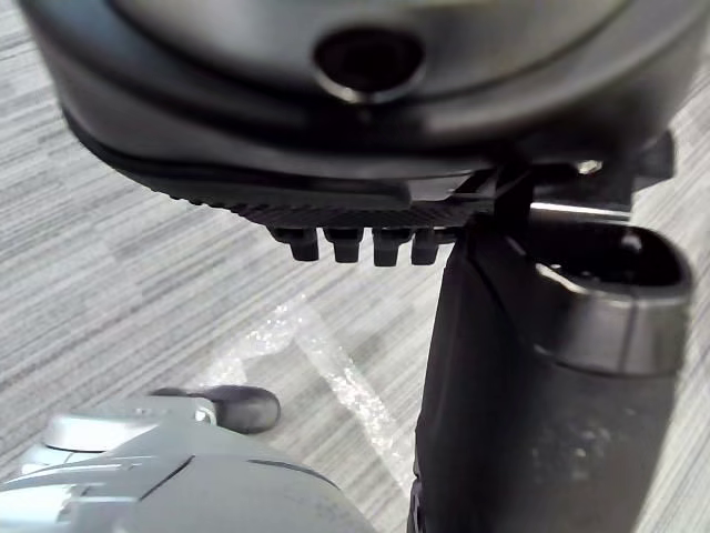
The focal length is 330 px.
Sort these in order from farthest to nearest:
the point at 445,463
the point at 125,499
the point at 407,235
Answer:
the point at 125,499
the point at 407,235
the point at 445,463

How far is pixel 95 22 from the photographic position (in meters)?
0.041

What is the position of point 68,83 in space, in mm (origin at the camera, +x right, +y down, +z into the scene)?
(-43, -29, 47)

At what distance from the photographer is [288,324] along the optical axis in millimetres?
587

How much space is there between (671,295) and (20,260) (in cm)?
72.8

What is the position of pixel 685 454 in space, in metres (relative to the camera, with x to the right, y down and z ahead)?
(0.752, 0.403, 0.774)

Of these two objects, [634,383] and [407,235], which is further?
[407,235]

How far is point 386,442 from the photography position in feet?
2.025

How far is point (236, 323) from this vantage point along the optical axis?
1.847ft

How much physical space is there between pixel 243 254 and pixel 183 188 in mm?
546

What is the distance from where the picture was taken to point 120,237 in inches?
21.08

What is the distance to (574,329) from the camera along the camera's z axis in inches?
1.85

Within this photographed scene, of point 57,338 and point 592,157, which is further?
point 57,338

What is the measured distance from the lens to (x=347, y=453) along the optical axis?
1.953 ft

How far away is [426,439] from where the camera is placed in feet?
0.264

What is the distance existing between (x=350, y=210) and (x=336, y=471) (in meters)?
0.615

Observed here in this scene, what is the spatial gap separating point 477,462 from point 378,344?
57.5 cm

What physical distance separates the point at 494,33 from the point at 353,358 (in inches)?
23.57

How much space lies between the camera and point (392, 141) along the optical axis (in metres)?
0.052

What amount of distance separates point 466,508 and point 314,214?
0.233ft

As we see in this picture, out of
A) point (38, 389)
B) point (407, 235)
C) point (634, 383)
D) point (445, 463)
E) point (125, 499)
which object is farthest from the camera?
point (38, 389)

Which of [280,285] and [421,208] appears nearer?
[421,208]

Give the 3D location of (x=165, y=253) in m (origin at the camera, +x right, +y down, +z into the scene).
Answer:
(-0.334, -0.051, 0.548)
